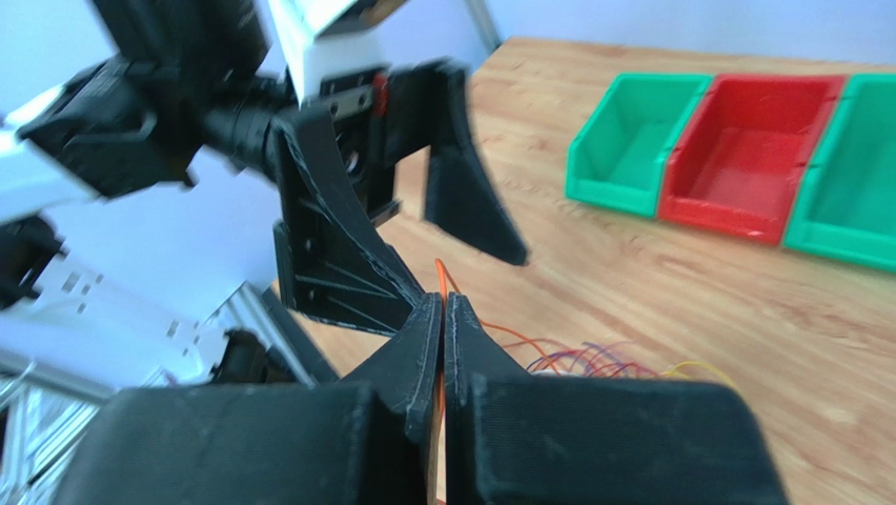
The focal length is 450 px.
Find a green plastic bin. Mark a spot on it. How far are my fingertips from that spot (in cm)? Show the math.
Where the fingertips would meet: at (440, 303), depth ≈ 14.9 cm
Green plastic bin: at (624, 144), depth ≈ 62.9 cm
Ahead = object depth - fingertip depth = 62.9 - 14.9 = 48.0 cm
Right of the fingertips ≈ 25.4 cm
Down from the fingertips ≈ -16.4 cm
Total distance = √(ahead² + right² + down²) = √(48.0² + 25.4² + (-16.4)²) = 56.7 cm
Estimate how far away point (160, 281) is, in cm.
78.0
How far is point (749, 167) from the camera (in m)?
0.52
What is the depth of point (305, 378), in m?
0.66
